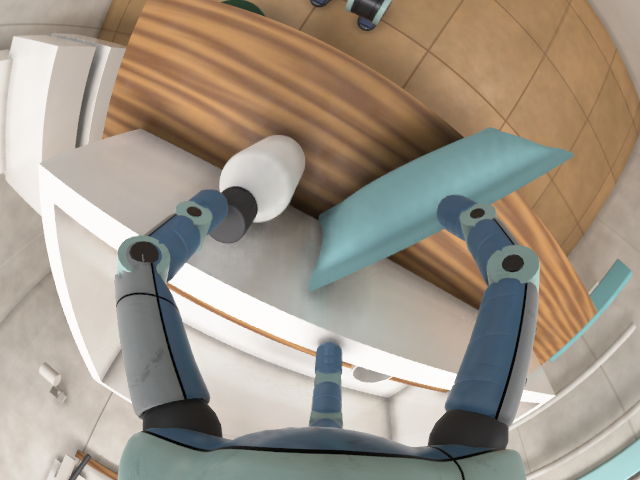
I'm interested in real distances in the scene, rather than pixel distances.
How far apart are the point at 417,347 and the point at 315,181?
0.192 m

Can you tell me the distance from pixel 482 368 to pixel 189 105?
0.311 meters

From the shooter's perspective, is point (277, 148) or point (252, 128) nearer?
point (277, 148)

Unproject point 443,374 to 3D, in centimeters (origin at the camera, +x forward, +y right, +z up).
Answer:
(19.3, 11.2, -12.2)

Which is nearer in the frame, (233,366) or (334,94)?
(334,94)

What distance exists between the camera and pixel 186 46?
0.639ft

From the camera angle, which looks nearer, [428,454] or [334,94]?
[428,454]

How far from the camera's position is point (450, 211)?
103 millimetres

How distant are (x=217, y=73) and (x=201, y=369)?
1.786 ft

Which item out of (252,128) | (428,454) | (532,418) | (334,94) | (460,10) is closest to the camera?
(428,454)

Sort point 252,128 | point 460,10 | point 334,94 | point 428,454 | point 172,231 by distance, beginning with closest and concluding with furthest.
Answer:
point 428,454 → point 172,231 → point 334,94 → point 252,128 → point 460,10

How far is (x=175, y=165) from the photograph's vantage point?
0.221 metres

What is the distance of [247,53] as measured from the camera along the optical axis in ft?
0.665

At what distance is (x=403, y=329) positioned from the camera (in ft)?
0.688

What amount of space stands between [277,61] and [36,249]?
187.5 cm

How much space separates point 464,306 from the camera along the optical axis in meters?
0.331

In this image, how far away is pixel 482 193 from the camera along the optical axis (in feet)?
0.481

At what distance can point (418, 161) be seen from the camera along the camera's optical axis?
0.623 feet

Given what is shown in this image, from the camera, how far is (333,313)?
182 millimetres

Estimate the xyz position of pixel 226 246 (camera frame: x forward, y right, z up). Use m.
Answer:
(0.177, -0.067, -0.005)

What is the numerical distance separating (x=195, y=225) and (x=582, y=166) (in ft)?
5.642

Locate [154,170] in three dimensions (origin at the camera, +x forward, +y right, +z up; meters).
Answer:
(0.196, -0.151, 0.063)

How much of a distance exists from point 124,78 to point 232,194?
27.0 cm
